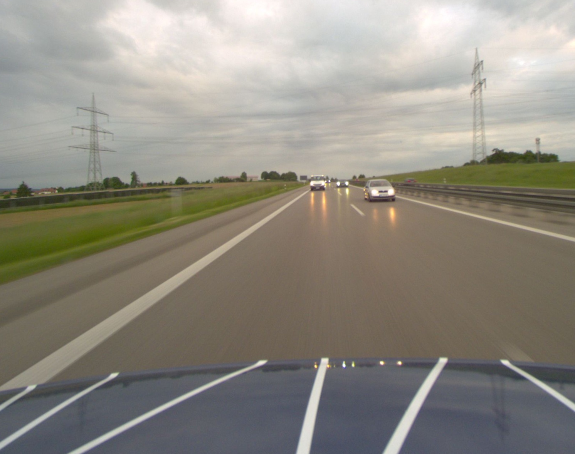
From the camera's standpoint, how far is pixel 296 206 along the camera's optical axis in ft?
71.0

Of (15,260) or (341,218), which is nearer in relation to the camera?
(15,260)

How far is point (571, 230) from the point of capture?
30.1 ft

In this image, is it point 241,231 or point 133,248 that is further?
point 241,231

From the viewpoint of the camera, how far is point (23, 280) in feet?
23.5

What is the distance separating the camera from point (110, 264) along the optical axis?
8.20 metres

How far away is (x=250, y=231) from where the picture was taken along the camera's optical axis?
12.0m

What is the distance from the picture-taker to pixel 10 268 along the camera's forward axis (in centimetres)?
914

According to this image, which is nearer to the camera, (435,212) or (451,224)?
(451,224)

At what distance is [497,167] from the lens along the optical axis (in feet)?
201

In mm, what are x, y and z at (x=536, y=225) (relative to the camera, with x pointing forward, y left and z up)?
(10129, -7730, 9)

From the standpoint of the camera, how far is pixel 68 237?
1301 centimetres

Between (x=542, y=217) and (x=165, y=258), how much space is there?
13.1 metres

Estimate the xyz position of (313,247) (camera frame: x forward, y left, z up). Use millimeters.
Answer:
(8691, -701, -469)

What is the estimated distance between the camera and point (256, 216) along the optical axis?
54.8ft

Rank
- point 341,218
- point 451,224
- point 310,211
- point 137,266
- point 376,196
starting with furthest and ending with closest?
point 376,196 > point 310,211 > point 341,218 > point 451,224 > point 137,266

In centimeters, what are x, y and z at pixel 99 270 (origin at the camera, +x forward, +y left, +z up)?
(766, 369, -82)

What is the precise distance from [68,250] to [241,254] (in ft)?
19.1

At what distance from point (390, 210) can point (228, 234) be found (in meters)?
8.56

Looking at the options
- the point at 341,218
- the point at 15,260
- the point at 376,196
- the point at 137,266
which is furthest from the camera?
the point at 376,196

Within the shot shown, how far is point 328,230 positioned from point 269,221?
157 inches

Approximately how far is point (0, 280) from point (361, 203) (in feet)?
56.4

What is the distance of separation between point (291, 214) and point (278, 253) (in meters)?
8.85
